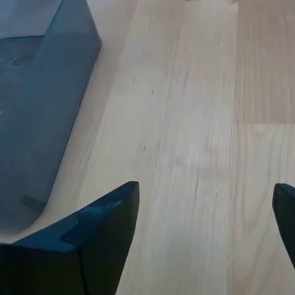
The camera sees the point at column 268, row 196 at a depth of 0.143 meters.
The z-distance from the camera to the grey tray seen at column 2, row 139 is 0.138 meters.
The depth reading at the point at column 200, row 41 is 0.212 meters.
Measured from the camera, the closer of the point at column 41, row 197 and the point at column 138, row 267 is the point at column 138, row 267.
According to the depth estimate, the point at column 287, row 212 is 0.088 meters from the camera.
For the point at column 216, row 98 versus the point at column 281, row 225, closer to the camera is the point at column 281, row 225.
